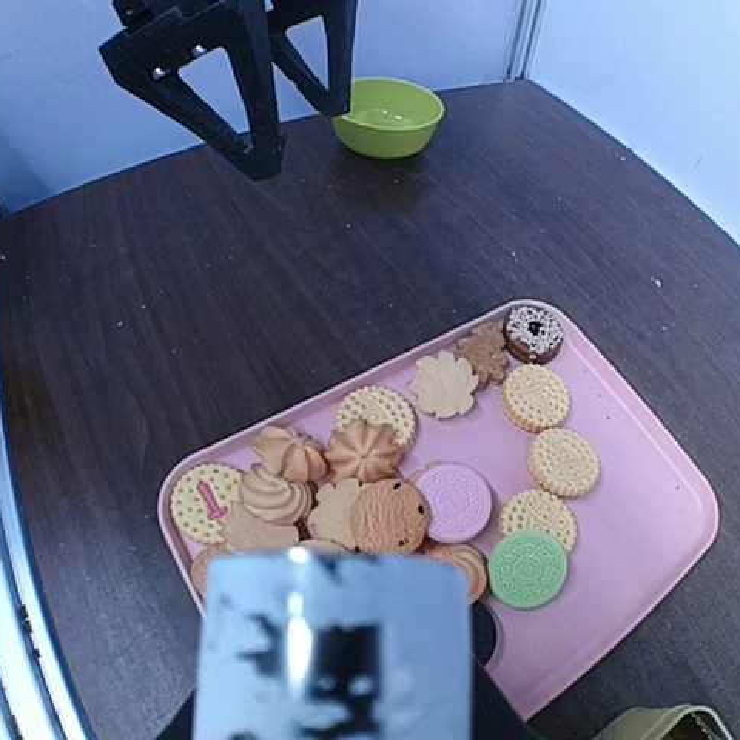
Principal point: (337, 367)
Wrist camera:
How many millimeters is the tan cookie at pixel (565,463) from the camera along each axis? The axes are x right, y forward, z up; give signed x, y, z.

(136, 290, -58)

